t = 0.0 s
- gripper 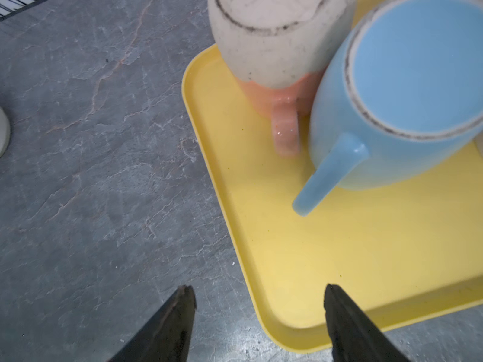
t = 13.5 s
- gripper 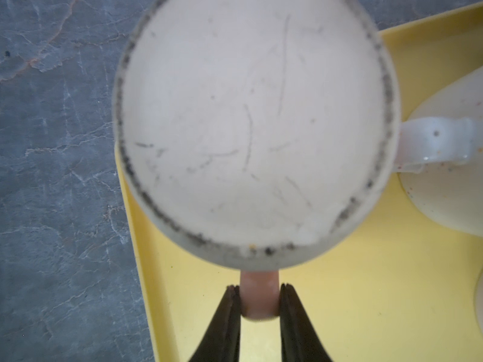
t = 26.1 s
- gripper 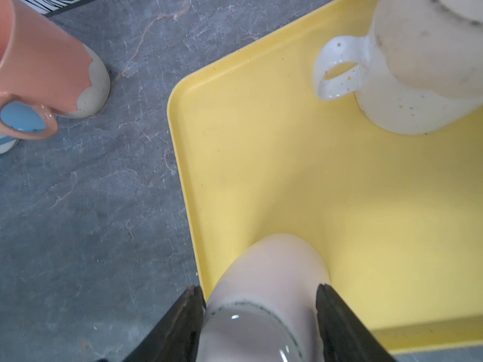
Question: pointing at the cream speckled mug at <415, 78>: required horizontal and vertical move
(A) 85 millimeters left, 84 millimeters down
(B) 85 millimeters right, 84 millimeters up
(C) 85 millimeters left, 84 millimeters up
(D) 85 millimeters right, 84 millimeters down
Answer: (B) 85 millimeters right, 84 millimeters up

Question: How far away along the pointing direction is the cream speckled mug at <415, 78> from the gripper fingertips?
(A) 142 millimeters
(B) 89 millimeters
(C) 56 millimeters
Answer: (C) 56 millimeters

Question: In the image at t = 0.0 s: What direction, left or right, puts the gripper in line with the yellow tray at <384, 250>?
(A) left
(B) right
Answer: (B) right

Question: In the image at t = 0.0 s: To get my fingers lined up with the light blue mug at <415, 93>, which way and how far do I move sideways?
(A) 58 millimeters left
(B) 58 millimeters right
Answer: (B) 58 millimeters right

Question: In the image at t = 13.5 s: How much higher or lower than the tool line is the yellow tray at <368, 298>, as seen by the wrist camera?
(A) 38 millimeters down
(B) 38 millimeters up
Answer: (A) 38 millimeters down

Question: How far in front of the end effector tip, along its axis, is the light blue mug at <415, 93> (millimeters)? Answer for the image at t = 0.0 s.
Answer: 17 millimeters

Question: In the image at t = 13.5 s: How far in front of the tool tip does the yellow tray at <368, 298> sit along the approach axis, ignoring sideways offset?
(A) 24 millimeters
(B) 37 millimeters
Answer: (A) 24 millimeters

